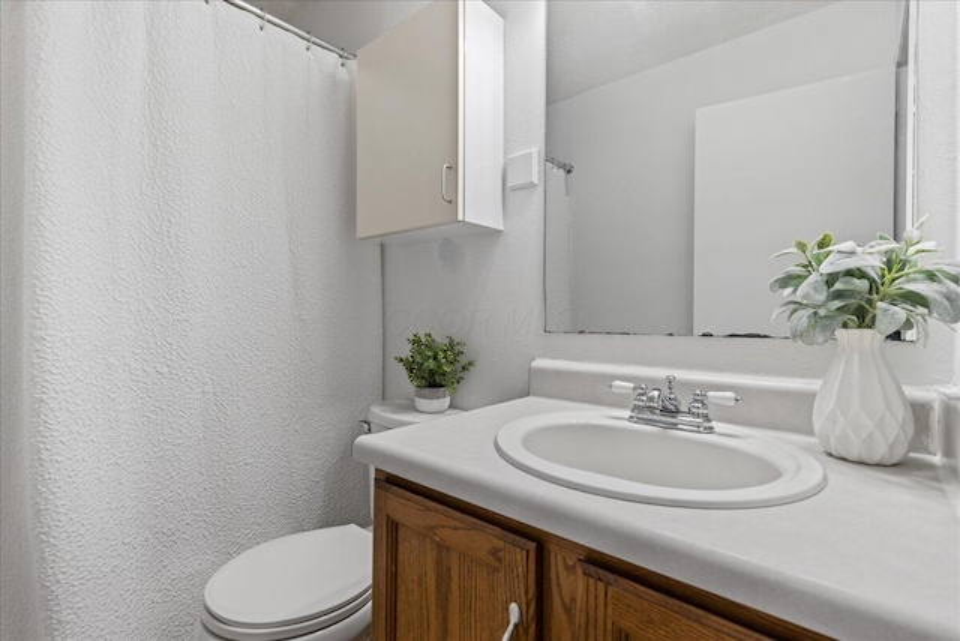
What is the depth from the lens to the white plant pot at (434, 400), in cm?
130.9
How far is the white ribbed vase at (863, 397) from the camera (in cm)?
64.2
